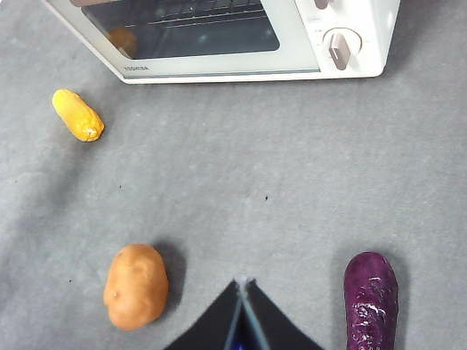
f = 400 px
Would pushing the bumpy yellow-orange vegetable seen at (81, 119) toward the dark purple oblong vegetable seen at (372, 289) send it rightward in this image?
Yes
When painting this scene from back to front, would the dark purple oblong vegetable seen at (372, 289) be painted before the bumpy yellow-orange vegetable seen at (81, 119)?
No
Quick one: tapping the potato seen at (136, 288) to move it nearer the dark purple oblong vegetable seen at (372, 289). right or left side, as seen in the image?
Left
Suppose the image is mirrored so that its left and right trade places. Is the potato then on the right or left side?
Right
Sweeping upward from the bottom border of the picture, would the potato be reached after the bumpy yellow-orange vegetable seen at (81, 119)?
No
